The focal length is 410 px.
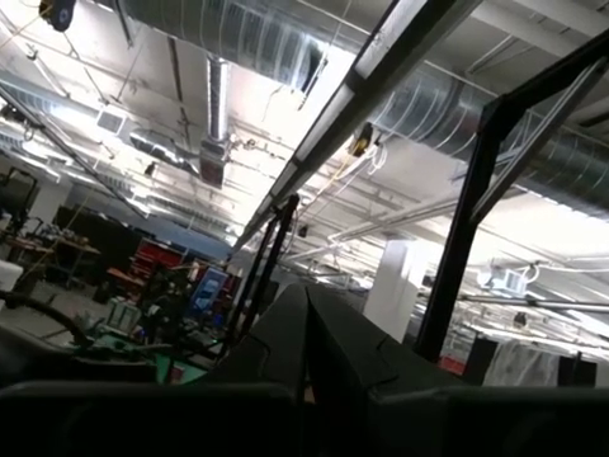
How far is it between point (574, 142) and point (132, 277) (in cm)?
476.5

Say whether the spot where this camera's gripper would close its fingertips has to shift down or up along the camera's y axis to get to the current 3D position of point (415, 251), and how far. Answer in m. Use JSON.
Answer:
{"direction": "down", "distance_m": 0.258}

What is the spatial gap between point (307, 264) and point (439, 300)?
16.332 feet

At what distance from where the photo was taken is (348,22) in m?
2.290

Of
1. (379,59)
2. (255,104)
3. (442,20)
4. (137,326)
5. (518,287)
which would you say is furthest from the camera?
(518,287)

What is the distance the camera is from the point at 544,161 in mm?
2489

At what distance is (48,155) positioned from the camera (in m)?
5.192

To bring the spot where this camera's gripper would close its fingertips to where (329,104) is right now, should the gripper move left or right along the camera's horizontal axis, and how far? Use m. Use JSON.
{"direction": "right", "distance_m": 0.124}

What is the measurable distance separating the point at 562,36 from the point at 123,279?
499.4 centimetres

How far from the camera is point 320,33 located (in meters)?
2.237

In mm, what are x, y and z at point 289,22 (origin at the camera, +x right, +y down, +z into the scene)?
(-81, -1114, 2221)

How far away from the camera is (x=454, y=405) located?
39 mm

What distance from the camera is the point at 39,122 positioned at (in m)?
4.919

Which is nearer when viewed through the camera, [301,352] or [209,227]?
[301,352]

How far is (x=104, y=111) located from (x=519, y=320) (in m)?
5.615

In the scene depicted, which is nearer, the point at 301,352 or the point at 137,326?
the point at 301,352

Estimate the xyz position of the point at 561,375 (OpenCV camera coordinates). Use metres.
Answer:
(1.711, 0.981, 2.857)

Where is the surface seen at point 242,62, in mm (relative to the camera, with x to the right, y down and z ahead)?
(-378, -1010, 2489)

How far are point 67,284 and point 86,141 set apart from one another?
1.909 meters

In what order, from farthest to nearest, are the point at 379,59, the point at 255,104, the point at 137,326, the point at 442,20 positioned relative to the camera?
the point at 255,104 → the point at 137,326 → the point at 379,59 → the point at 442,20

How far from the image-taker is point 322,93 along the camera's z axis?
2658 millimetres

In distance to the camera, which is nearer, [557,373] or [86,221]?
[557,373]

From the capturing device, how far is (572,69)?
25.77 inches

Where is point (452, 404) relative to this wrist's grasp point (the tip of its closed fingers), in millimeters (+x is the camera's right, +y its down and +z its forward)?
(13, -3, -70)

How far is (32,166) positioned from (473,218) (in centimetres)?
597.1

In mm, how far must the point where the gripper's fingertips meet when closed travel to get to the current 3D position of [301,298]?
18

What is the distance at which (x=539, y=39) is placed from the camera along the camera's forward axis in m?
1.925
